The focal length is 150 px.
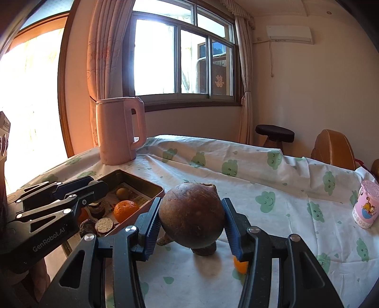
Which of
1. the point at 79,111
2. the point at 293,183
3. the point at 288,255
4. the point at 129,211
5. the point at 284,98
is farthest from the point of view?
the point at 284,98

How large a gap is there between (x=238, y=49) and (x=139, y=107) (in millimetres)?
2292

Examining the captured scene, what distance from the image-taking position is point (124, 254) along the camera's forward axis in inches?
2.17

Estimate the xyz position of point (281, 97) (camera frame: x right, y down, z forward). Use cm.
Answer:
(148.0, -107.8, 186.2)

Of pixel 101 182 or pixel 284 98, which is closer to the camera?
pixel 101 182

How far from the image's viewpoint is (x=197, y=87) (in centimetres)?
163.3

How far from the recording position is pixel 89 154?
0.46 m

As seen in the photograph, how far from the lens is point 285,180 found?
0.980 feet

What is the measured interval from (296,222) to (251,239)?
0.722ft

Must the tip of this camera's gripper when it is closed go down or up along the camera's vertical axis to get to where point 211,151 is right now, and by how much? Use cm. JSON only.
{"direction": "up", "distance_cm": 6.8}

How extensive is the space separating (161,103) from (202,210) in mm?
1378

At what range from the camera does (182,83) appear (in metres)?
1.42

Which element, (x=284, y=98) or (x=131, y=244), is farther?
(x=284, y=98)

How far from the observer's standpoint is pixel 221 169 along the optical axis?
380mm

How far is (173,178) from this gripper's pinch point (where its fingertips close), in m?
0.23

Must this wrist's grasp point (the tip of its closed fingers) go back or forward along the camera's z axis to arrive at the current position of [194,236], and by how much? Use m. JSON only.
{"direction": "back", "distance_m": 0.049}

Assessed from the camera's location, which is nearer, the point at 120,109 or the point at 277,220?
the point at 277,220

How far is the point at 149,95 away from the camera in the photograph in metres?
1.22

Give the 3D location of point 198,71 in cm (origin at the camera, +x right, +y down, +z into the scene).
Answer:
(9.6, -115.5, 156.3)

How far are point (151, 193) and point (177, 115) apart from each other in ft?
4.21

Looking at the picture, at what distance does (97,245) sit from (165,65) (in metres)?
1.60

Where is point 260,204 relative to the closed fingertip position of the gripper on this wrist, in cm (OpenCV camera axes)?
(13.8, 4.8, 13.4)

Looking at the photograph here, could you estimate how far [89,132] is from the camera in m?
0.90

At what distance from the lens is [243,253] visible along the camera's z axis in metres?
0.06

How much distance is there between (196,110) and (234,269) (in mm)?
1617

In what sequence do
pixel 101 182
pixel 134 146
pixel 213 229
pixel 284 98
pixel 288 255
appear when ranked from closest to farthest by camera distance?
pixel 288 255 → pixel 213 229 → pixel 101 182 → pixel 134 146 → pixel 284 98

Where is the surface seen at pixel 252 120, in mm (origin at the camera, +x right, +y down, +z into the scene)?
(1003, -689, 2168)
